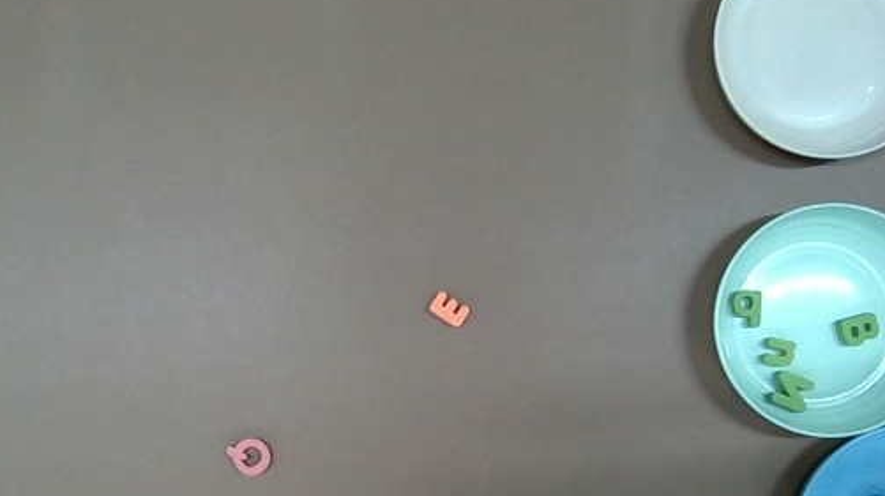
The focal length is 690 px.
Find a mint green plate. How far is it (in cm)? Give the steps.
Location: (824, 265)
Endpoints: (815, 205), (815, 435)
Apparent span = 435 - 205 = 230 px
True span ≈ 19.5 cm
Depth = focal length × true span / apparent span = 690 × 19.5 / 230 = 58.5 cm
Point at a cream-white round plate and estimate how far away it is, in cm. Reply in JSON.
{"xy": [816, 18], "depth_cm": 59.0}
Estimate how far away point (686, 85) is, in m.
0.597
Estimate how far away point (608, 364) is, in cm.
60.2
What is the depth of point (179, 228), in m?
0.608
